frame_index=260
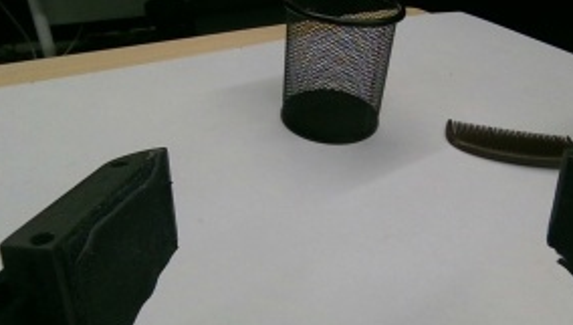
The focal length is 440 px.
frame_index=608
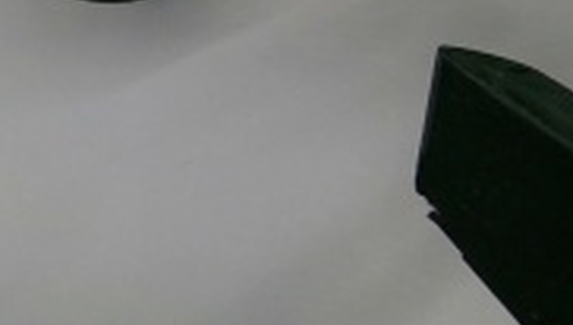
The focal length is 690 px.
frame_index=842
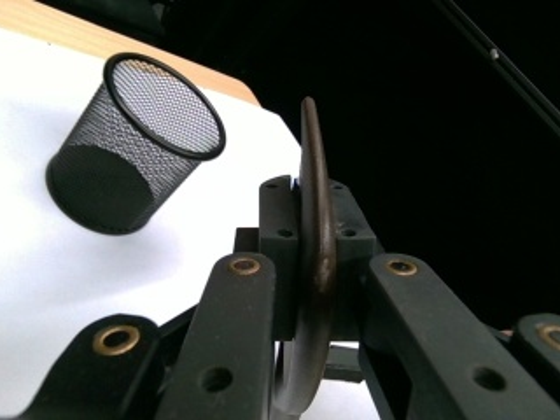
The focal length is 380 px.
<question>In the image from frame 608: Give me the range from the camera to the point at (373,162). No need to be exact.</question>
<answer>roughly 0.29 metres</answer>
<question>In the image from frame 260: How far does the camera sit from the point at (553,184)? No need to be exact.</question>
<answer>roughly 0.31 metres</answer>
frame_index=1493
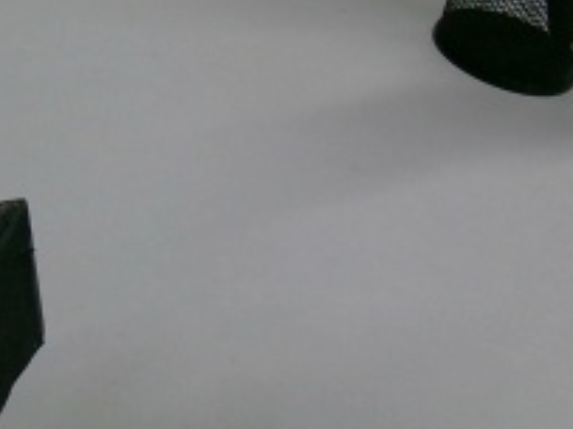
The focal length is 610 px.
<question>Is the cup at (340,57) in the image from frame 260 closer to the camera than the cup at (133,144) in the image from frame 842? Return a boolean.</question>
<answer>false</answer>
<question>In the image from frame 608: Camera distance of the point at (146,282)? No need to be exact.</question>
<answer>roughly 0.22 metres</answer>
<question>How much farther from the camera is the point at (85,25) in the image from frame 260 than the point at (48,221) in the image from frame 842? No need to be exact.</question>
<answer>1.58 metres</answer>
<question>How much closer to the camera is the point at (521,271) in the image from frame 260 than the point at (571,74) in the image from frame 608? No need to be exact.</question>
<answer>0.14 metres</answer>
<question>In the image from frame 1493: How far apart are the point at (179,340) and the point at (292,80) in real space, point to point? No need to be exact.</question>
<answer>roughly 0.15 metres</answer>
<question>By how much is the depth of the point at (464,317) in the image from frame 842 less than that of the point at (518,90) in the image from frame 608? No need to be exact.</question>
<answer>0.04 metres</answer>
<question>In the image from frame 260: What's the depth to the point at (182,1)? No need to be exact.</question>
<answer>roughly 1.05 metres</answer>
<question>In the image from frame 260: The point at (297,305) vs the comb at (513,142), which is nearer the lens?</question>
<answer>the point at (297,305)</answer>
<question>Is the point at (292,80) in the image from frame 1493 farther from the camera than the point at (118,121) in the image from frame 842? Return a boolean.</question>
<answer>true</answer>
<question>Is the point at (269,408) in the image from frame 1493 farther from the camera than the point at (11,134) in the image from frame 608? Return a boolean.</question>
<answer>false</answer>
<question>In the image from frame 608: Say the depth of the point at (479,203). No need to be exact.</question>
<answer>roughly 0.10 metres</answer>
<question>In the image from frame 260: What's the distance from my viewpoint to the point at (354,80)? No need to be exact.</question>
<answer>roughly 0.31 metres</answer>
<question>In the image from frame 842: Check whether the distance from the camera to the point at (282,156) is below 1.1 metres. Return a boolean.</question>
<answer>true</answer>
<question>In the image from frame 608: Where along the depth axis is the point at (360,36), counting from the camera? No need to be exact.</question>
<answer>roughly 0.35 metres</answer>
